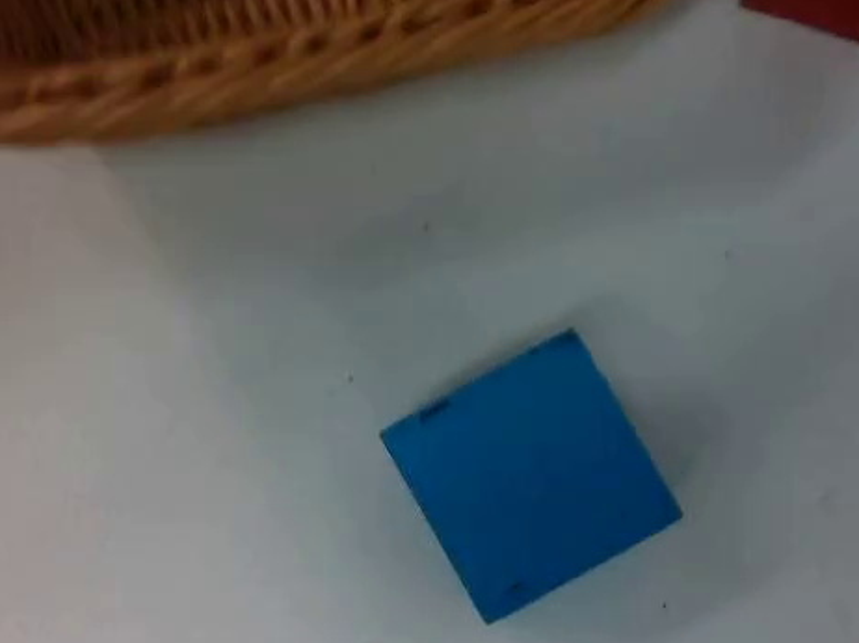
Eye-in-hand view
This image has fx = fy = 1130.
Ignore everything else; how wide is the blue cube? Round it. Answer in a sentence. I'd put it at 5cm.
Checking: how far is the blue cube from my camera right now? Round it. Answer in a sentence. Its depth is about 24cm.
